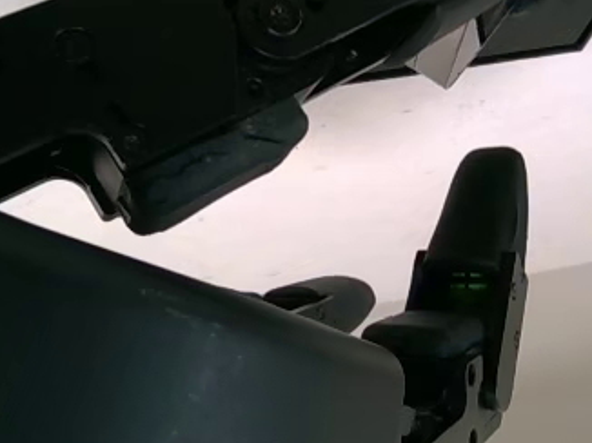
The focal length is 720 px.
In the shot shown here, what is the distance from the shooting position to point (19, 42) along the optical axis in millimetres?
79

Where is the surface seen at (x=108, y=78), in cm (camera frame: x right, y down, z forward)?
(-2.1, -1.6, 8.2)

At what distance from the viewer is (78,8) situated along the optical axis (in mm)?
81

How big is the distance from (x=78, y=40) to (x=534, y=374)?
1001 millimetres

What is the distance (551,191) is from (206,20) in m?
0.409

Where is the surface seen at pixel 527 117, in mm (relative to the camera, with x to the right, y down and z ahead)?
(112, -51, 336)

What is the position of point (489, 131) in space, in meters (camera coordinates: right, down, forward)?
(0.096, -0.044, 0.345)

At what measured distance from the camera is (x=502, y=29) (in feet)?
0.596

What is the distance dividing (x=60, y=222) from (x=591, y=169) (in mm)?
307

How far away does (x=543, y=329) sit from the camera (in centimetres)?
100.3

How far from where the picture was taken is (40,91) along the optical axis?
0.260 feet

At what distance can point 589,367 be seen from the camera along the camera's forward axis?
97.6 cm

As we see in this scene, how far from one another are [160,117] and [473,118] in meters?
0.264

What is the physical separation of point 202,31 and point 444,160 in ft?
0.978

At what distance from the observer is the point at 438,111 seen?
314 millimetres

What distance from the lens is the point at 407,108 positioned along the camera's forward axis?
0.999ft

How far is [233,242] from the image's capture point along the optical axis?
17.18 inches
